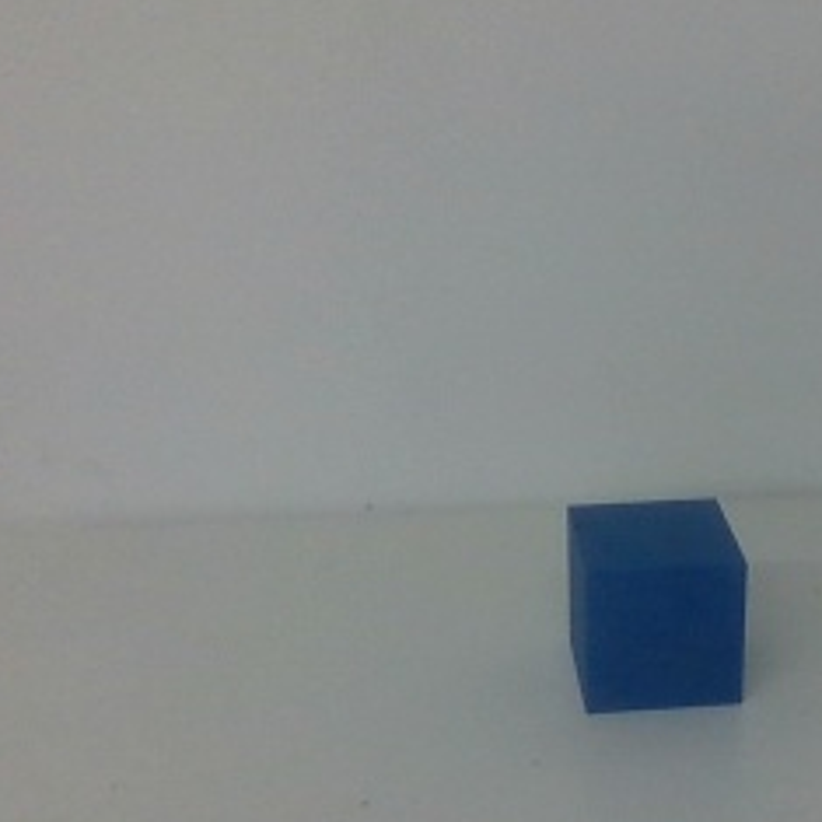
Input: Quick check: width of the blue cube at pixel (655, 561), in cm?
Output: Approx. 5.3 cm
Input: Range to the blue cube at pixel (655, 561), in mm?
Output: Approx. 487 mm
